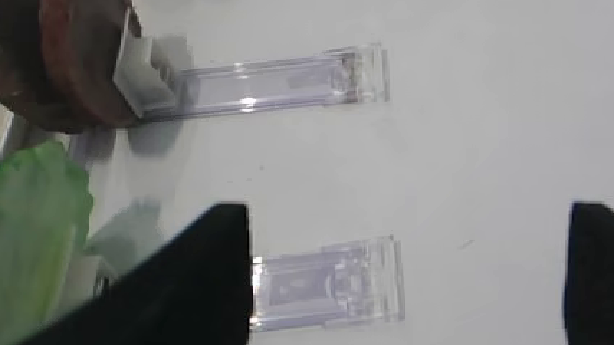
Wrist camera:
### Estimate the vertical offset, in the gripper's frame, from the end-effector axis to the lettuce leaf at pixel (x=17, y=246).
Go 81 millimetres down.

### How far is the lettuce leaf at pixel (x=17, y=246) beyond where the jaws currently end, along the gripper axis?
It's 126 millimetres.

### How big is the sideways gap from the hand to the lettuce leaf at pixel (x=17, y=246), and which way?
Should be 147 millimetres to the left.

